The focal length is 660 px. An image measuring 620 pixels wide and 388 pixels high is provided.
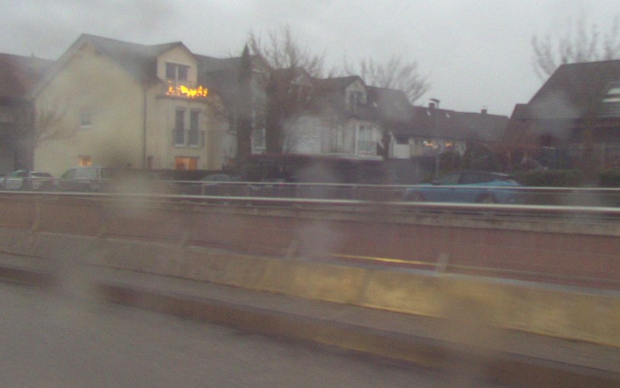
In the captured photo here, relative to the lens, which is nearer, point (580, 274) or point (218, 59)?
point (580, 274)

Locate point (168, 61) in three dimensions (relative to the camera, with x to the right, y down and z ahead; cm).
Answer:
(-840, -770, 3983)

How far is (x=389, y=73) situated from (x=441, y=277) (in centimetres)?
623

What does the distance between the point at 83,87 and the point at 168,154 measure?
7.36 m

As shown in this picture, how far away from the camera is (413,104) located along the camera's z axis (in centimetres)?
1882

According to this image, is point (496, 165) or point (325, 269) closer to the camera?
point (325, 269)

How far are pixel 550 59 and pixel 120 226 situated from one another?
439 inches

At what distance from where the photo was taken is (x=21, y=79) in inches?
2078

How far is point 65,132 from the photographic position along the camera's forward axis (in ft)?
139

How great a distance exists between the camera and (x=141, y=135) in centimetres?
3858

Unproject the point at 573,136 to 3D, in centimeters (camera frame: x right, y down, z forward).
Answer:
(1464, -311, 3561)

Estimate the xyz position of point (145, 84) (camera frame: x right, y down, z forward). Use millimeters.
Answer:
(-9402, -6183, 38650)

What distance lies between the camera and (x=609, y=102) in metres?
15.1

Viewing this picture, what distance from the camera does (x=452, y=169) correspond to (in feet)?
93.2

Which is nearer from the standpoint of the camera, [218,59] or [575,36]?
[575,36]

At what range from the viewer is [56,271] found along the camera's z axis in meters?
10.2

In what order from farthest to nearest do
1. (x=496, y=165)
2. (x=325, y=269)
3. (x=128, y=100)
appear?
1. (x=128, y=100)
2. (x=496, y=165)
3. (x=325, y=269)

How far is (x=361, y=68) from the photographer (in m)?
18.6

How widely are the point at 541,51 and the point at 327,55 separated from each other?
21.2m

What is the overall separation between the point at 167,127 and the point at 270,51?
7.48m

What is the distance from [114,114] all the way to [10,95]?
15.7 metres

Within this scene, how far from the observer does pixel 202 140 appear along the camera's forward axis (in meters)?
40.8

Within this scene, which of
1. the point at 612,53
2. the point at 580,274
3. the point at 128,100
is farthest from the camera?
the point at 128,100
